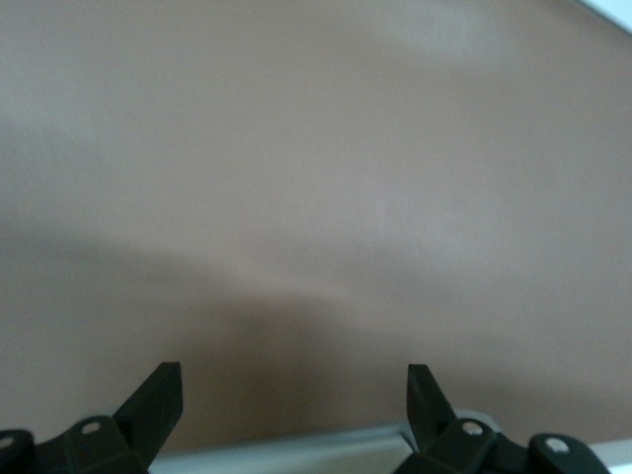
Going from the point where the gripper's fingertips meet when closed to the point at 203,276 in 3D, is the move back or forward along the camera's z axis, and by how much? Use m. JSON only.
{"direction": "forward", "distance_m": 0.138}

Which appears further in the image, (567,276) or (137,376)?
(567,276)

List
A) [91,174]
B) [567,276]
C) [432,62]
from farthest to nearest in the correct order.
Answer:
[567,276] > [432,62] > [91,174]

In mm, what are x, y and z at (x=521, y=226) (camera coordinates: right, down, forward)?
(201, -15, 378)

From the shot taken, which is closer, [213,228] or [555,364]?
[213,228]

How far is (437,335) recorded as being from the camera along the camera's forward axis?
36.8cm

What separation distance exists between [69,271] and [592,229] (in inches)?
19.27

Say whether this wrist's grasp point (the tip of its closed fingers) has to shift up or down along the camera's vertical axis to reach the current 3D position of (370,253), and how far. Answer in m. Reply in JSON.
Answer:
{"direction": "up", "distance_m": 0.052}

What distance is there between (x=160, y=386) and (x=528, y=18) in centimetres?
41.9

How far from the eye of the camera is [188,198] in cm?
29.2

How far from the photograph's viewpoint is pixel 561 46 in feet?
1.20

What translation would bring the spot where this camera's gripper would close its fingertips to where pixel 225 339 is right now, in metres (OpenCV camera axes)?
(-0.066, 0.018, 0.149)

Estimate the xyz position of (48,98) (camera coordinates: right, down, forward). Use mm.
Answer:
(-185, -98, 259)

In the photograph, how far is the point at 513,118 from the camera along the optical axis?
0.36m

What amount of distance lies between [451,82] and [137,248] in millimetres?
298

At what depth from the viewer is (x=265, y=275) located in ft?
1.03

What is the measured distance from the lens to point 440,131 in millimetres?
341

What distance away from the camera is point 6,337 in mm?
271

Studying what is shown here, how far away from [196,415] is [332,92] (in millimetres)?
288

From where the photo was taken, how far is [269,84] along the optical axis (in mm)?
297

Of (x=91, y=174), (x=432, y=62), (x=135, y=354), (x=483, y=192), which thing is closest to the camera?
(x=91, y=174)

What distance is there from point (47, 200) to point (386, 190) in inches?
10.20

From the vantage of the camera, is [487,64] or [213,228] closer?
[213,228]

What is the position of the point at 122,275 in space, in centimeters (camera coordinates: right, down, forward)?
(-14.7, 2.5, 28.6)

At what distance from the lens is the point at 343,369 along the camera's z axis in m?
0.35

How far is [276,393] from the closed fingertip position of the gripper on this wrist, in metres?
0.18

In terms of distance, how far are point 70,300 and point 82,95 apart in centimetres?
14.7
